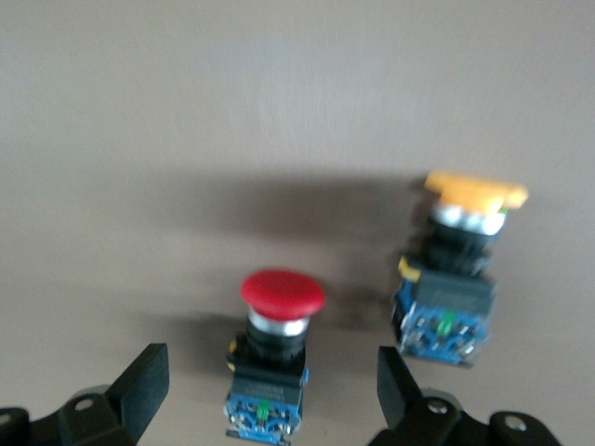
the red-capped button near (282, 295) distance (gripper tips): 2.9 centimetres
